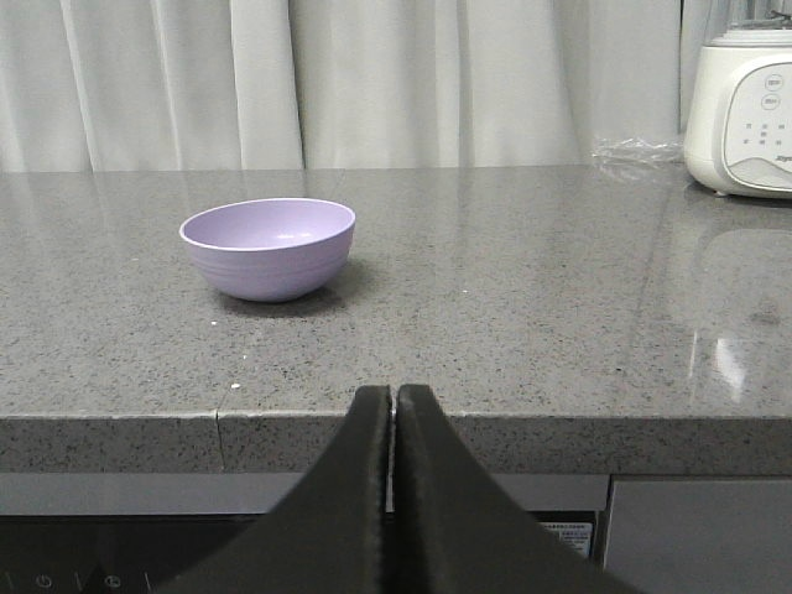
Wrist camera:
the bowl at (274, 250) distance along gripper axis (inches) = 11.7
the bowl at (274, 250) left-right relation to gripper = left
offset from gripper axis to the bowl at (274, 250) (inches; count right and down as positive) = -3.1, 2.4
